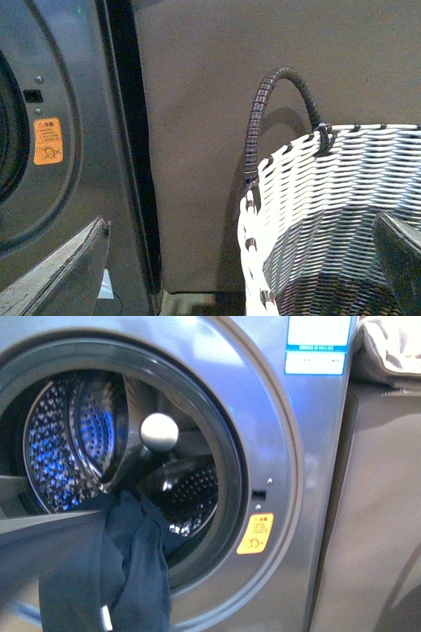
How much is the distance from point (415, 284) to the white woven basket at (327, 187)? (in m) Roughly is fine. 0.26 m.
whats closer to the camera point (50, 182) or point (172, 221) Point (50, 182).
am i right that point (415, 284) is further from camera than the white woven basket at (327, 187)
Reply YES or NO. NO.
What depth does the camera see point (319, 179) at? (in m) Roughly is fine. 0.32 m.
